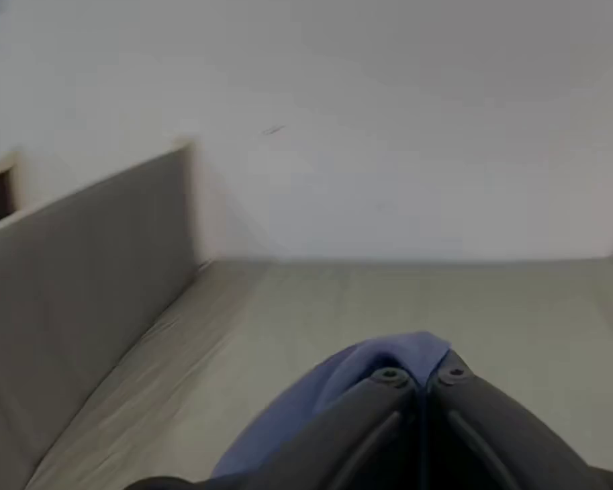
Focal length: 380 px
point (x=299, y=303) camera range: 99.6 centimeters
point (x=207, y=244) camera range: 128.5 centimeters
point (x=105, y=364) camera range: 75.6 centimeters
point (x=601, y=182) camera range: 93.1 centimeters
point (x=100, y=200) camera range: 75.1 centimeters
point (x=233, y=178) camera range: 117.6 centimeters
